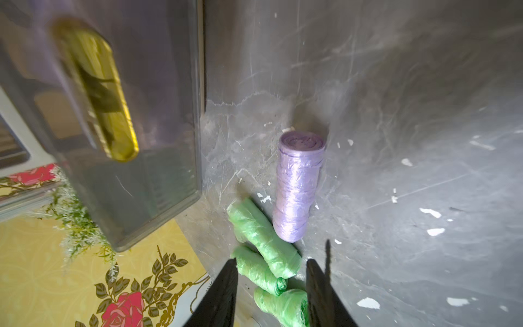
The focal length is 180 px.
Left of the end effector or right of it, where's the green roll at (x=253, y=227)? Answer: left
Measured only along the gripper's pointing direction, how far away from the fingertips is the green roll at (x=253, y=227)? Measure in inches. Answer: 4.4
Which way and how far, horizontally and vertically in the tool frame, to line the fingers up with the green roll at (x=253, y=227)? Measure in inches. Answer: 0.7 left, 3.3 down
